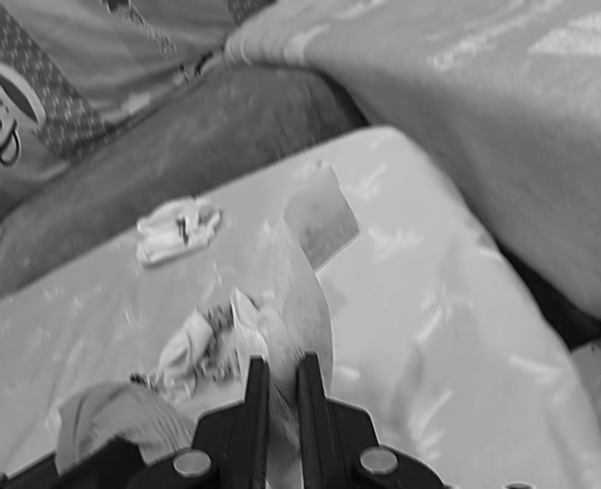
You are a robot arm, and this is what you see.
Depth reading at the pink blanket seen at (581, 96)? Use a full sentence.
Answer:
The pink blanket seen at (581, 96) has a depth from the camera of 346 mm.
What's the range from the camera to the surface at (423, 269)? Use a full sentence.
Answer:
From where the picture was taken, the surface at (423, 269) is about 334 mm away.
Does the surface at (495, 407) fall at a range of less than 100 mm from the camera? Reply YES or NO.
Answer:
NO
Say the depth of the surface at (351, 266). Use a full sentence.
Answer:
The surface at (351, 266) appears at a camera distance of 366 mm.
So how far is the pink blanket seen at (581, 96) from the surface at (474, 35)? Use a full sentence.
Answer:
The distance separating the pink blanket seen at (581, 96) and the surface at (474, 35) is roughly 215 mm.
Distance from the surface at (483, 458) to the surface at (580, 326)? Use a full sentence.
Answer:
In the real scene, the surface at (580, 326) and the surface at (483, 458) are separated by 335 mm, point to point.
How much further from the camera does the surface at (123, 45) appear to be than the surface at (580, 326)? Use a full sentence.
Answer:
The depth gap between the surface at (580, 326) and the farther surface at (123, 45) is 447 mm.
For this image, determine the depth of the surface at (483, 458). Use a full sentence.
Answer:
Relative to the camera, the surface at (483, 458) sits at a depth of 211 mm.
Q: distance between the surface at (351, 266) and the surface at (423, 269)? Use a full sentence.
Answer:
The direct distance between the surface at (351, 266) and the surface at (423, 269) works out to 60 mm.
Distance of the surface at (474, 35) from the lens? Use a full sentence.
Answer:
In this image, the depth of the surface at (474, 35) is roughly 515 mm.
